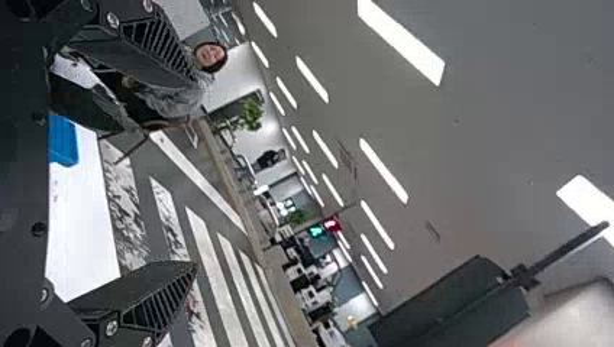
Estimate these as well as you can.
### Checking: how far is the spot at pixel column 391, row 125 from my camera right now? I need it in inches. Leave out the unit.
155.9

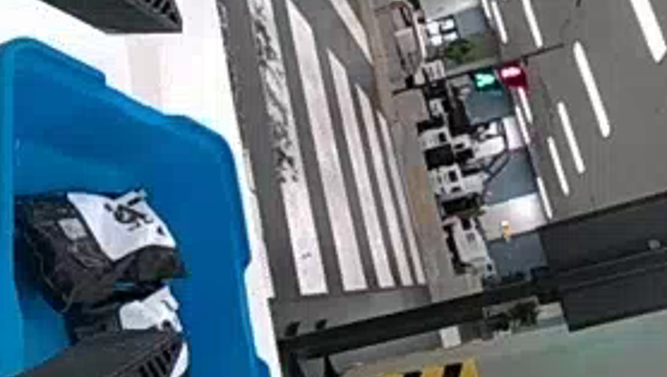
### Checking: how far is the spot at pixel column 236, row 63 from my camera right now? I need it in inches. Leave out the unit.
106.8

